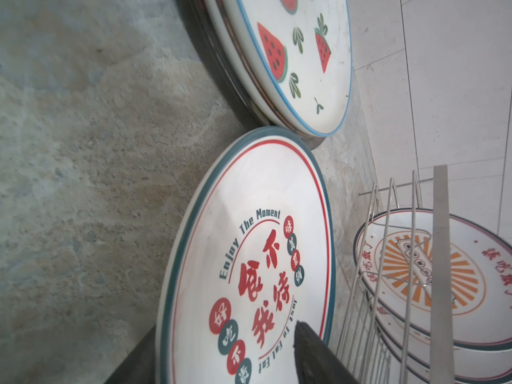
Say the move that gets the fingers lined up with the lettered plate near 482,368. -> Move the gripper 31.2 centimetres to the right and 19.5 centimetres down.
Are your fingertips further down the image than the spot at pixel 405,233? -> Yes.
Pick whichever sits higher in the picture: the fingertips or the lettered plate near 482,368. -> The fingertips are higher in the picture.
